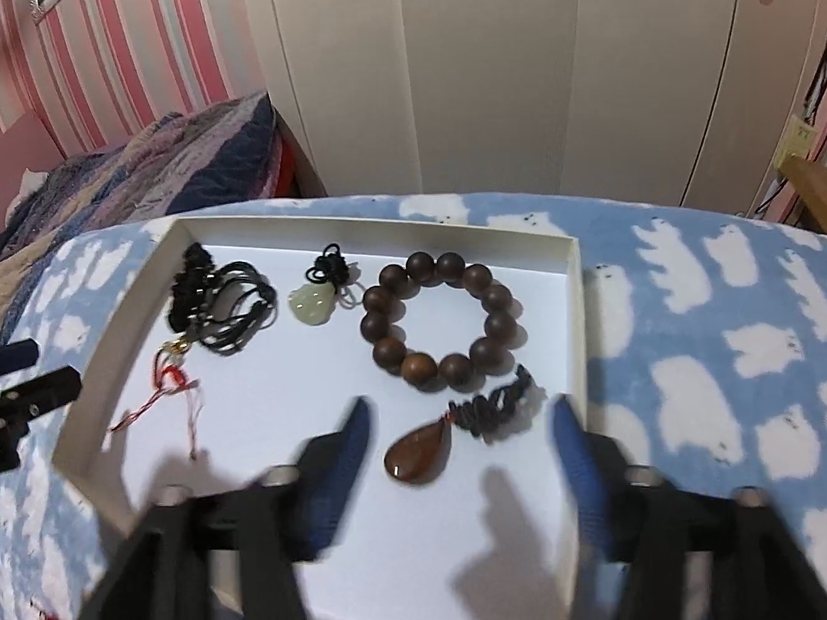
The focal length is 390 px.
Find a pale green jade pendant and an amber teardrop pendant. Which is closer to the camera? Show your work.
Pale green jade pendant: pixel (309, 303), depth ≈ 23.8 cm
Amber teardrop pendant: pixel (418, 453), depth ≈ 17.8 cm
Compare the depths: 17.8 < 23.8
Closer: amber teardrop pendant
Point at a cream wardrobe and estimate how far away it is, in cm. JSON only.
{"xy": [490, 45], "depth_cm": 75.7}
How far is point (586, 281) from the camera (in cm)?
25.2
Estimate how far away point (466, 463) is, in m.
0.18
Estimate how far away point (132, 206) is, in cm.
74.8
